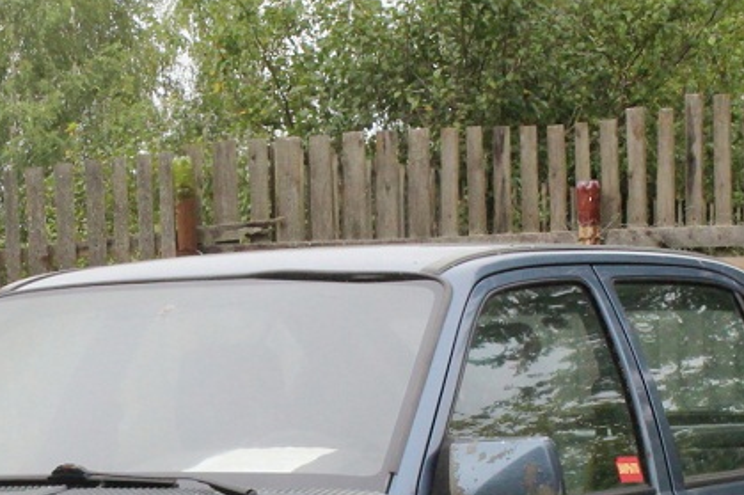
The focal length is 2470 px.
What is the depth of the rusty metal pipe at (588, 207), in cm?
1218.0
